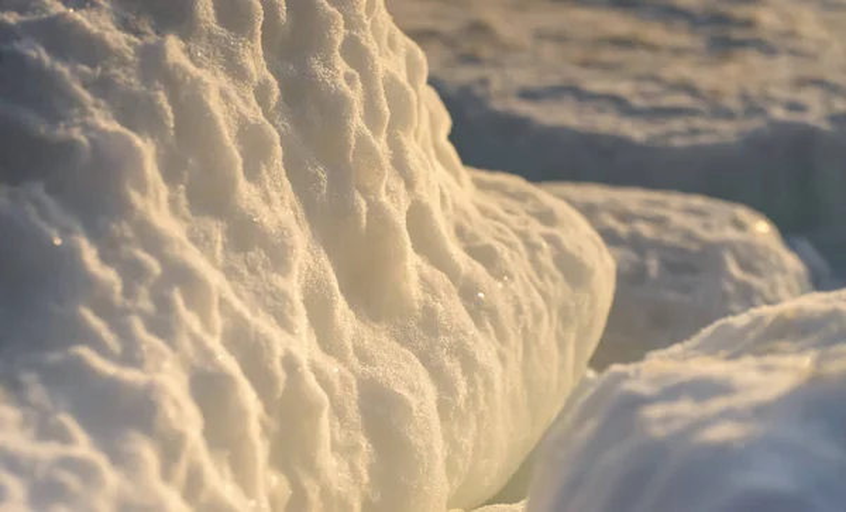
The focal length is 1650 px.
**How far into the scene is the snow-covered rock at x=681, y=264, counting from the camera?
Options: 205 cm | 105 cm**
205 cm

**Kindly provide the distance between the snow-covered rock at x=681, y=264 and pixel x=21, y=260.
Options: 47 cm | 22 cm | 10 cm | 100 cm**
100 cm

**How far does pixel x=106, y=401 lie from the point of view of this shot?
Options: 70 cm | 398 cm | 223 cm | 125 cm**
125 cm

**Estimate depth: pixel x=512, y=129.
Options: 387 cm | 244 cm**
244 cm

